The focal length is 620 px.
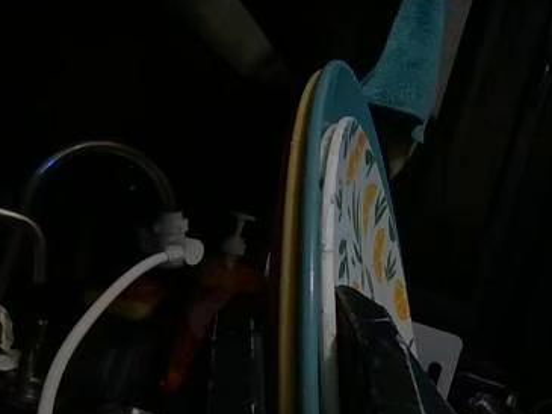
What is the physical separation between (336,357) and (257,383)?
0.040 feet

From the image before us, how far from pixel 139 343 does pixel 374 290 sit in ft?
2.08

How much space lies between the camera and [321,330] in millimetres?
83

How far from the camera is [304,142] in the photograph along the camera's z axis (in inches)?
4.00

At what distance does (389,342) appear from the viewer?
3.20 inches

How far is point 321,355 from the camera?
0.266ft

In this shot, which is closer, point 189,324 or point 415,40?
point 415,40

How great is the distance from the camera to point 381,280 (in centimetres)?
20.4

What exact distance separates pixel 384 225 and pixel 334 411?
133mm

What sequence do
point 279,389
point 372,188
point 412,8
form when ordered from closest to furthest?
point 279,389, point 372,188, point 412,8

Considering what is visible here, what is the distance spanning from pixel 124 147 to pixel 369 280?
502 mm

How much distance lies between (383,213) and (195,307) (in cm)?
64.7

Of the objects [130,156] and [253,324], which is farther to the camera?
[130,156]

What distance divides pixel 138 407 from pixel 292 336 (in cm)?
78.0

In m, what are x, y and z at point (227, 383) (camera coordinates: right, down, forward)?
(-0.006, 0.022, 0.077)

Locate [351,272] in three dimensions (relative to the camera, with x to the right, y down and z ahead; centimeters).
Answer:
(2.1, 1.8, 16.8)

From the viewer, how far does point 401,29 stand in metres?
0.54

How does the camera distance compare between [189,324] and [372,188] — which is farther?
[189,324]

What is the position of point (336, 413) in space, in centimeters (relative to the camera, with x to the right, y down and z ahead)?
(0.8, 2.6, 7.8)

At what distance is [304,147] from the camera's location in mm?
101

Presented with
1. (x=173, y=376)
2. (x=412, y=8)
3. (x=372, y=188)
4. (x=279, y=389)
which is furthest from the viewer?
(x=173, y=376)

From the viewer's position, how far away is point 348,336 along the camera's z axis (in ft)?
0.28

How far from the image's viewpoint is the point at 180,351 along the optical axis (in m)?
0.81
